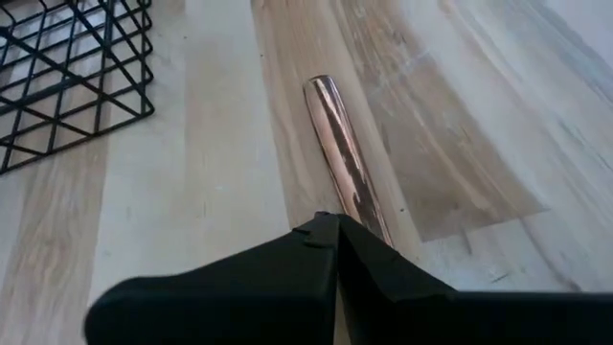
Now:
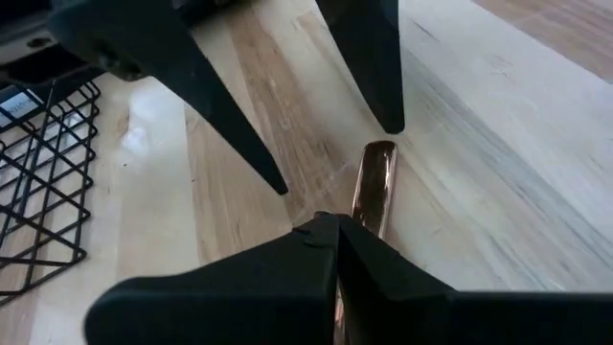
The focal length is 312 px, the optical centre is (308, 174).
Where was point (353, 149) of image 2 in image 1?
[432, 40]
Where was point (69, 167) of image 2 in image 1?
[121, 35]
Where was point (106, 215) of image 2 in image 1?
[170, 80]
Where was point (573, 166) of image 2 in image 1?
out of view
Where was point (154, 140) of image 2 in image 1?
[216, 16]
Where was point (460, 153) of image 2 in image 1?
[540, 52]
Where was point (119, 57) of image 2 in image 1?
moved
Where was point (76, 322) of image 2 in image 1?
[150, 165]
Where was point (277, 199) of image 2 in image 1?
[351, 77]
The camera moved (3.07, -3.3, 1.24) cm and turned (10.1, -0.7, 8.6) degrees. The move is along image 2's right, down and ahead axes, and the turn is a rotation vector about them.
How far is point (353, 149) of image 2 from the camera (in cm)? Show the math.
Same point in image 1: (432, 40)
Lens distortion: small
Without the rotation = (432, 40) rotated by (-10.1, 0.7, -8.6) degrees = (412, 85)
Disparity in y = 85 − 149 = -64 px
Pixels from centre = 85 − 174 = -89 px
Depth = (focal length × move down − pixels from centre × move ahead) ÷ disparity = (312 × (-3.3) − (-89) × 1.24) ÷ (-64) = (-1029.6 − (-110.36)) ÷ (-64) = -919.24 ÷ (-64) = 14.4 cm
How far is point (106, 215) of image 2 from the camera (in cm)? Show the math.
Same point in image 1: (170, 80)
Lens distortion: small
Without the rotation = (170, 80) rotated by (-10.1, 0.7, -8.6) degrees = (171, 158)
Disparity in x = 171 − 106 = 65 px
Pixels from centre = 171 − 308 = -137 px
Depth = (focal length × move right − pixels from centre × move ahead) ÷ disparity = (312 × 3.07 − (-137) × 1.24) ÷ 65 = (957.84 − (-169.88)) ÷ 65 = 1127.72 ÷ 65 = 17.3 cm
